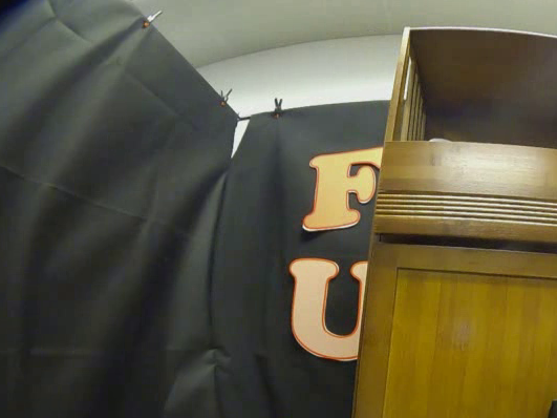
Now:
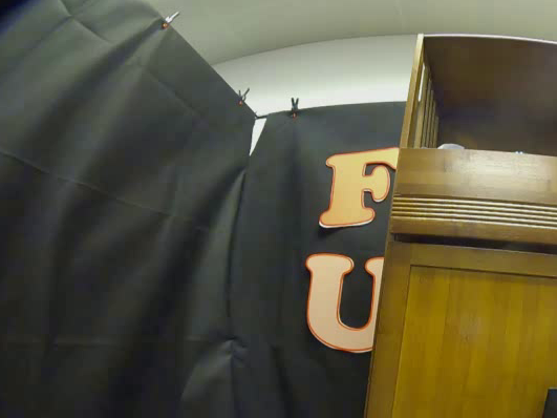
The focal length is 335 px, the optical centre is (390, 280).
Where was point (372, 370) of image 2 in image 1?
[359, 379]
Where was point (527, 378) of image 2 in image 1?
[528, 388]
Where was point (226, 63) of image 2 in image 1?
[210, 65]
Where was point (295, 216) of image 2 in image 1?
[278, 220]
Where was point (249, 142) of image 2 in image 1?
[231, 144]
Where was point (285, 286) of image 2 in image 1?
[269, 292]
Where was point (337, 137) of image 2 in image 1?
[321, 137]
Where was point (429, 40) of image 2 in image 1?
[416, 33]
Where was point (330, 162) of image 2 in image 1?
[314, 163]
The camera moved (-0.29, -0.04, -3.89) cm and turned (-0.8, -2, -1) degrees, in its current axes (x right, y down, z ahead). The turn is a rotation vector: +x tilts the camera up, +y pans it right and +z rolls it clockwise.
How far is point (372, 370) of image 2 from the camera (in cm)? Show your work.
In image 1: (359, 379)
Lens distortion: too large to triangulate
Depth by eye ≈ 43.7 cm
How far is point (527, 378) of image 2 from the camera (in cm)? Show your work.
In image 1: (528, 388)
Lens distortion: too large to triangulate
Depth by eye ≈ 39.8 cm
